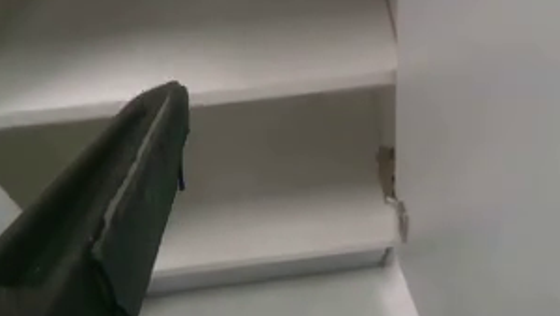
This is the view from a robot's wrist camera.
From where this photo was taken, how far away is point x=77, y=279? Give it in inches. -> around 3.3 in
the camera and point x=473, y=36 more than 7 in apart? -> yes
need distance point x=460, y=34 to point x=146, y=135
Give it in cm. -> around 26.8 cm
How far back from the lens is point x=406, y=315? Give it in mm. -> around 731 mm
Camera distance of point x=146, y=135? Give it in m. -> around 0.108 m
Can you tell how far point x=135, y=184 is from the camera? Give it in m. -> around 0.100 m
